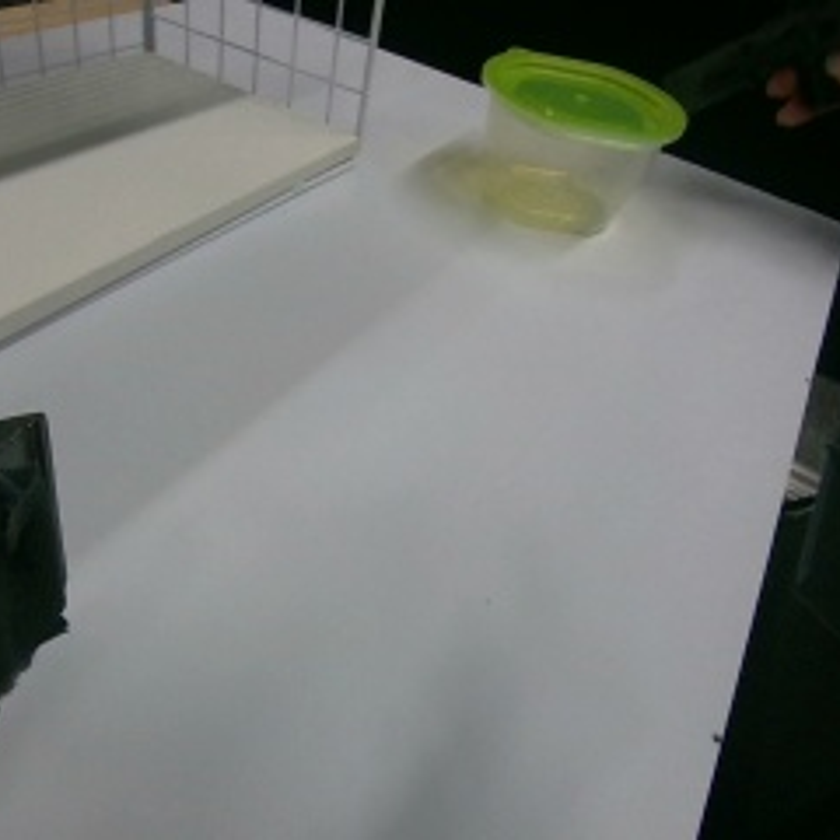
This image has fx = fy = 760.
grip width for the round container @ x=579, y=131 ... 80 mm
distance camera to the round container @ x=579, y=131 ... 348 mm
